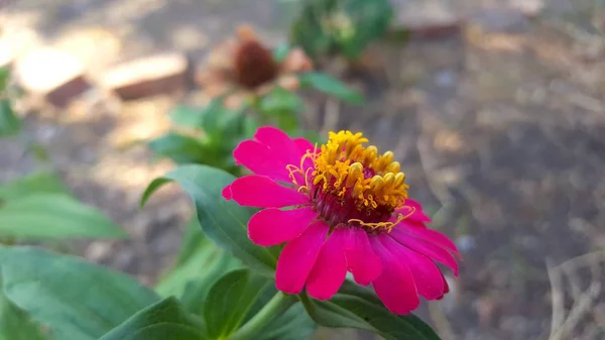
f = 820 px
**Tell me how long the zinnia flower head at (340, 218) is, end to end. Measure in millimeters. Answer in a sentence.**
It's 58 mm long.

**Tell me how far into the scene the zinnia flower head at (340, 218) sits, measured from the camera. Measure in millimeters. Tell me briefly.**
Maybe 187 mm.

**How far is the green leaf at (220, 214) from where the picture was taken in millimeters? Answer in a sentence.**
It's 190 mm away.

